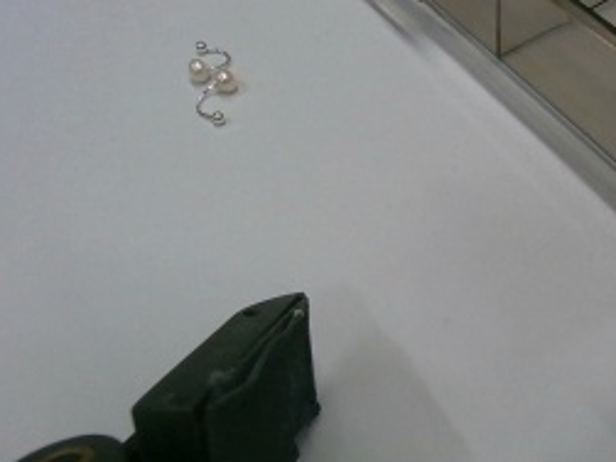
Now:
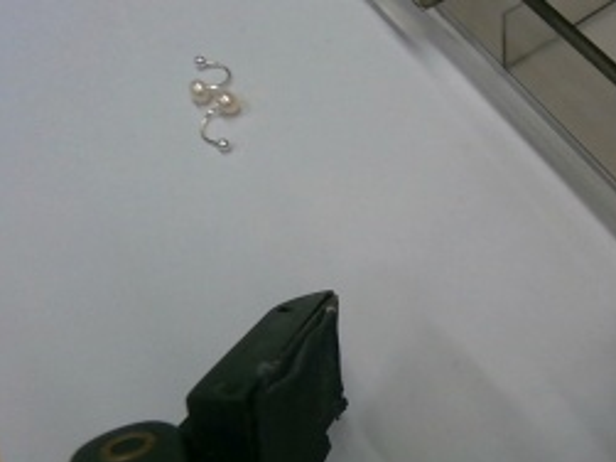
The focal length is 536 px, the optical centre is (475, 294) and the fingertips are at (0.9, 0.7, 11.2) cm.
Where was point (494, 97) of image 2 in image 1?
[488, 82]
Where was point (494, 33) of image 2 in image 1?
[488, 26]
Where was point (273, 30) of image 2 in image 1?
[275, 22]
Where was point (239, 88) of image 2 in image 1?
[237, 71]
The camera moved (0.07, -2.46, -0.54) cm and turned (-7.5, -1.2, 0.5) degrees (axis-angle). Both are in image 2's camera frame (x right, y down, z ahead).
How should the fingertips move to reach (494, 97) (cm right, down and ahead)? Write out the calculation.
Same point in image 1: (488, 82)
Lens distortion: small
With the camera's turn undone = (488, 82) rotated by (7.5, 1.2, -0.5) degrees = (498, -4)
Shift in y = -4 - 97 = -101 px
Pixels from centre = -4 - 294 = -298 px
Depth = (focal length * move down - pixels from centre * move ahead) / shift = (536 * (-2.46) - (-298) * (-0.54)) / (-101) = (-1318.56 - 160.92) / (-101) = -1479.48 / (-101) = 14.6 cm
Right of the camera = (x - centre x) * depth / focal length = (494 - 475) * 14.6 / 536 = 0.5 cm
Down from the camera = (y - centre y) * depth / focal length = (97 - 294) * 14.6 / 536 = -5.4 cm
From the fingertips = (right, down, depth) - fingertips = (0.5, -5.4, 14.6) - (0.9, 0.7, 11.2) = (-0.4, -6.1, 3.4) cm
Between the fingers? no
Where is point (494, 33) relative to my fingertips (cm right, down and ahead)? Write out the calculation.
Same point in image 1: (488, 26)
Lens distortion: small
With the camera's turn undone = (488, 26) rotated by (7.5, 1.2, -0.5) degrees = (498, -69)
Shift in y = -69 - 33 = -102 px
Pixels from centre = -69 - 294 = -363 px
Depth = (focal length * move down - pixels from centre * move ahead) / shift = (536 * (-2.46) - (-363) * (-0.54)) / (-102) = (-1318.56 - 196.02) / (-102) = -1514.58 / (-102) = 14.8 cm
Right of the camera = (x - centre x) * depth / focal length = (494 - 475) * 14.8 / 536 = 0.5 cm
Down from the camera = (y - centre y) * depth / focal length = (33 - 294) * 14.8 / 536 = -7.2 cm
From the fingertips = (right, down, depth) - fingertips = (0.5, -7.2, 14.8) - (0.9, 0.7, 11.2) = (-0.4, -7.9, 3.6) cm
Between the fingers? no
